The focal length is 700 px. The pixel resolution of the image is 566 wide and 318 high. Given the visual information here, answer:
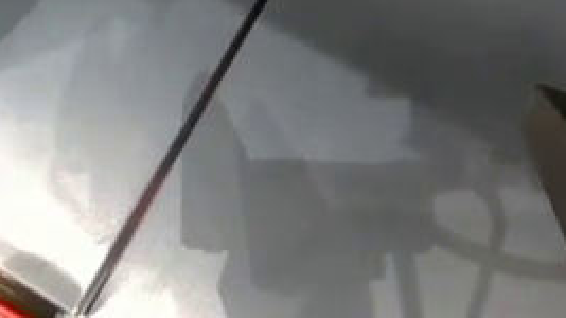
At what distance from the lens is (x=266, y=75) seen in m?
0.257

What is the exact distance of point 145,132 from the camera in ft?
0.820

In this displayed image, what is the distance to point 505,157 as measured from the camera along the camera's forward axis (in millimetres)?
258

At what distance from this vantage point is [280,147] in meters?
0.253

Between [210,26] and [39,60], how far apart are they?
0.066 m

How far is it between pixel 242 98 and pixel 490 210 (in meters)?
0.096

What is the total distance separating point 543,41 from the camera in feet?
0.877

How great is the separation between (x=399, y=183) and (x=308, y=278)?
4.7 cm

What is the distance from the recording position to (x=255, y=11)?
26.2 cm

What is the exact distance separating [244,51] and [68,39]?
0.066 meters

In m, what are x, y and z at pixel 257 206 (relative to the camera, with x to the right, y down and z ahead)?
(-0.010, 0.017, 0.248)

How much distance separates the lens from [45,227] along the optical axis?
0.241m

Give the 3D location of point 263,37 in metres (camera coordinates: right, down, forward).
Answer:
(-0.008, -0.046, 0.260)

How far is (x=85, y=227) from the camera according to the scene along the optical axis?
24.2 centimetres

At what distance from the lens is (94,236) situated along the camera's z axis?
0.794ft

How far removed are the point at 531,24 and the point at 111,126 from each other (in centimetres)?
16.1

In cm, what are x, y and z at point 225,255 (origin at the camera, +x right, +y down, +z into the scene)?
(-2.0, 3.3, 24.4)

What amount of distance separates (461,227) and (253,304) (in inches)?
3.04
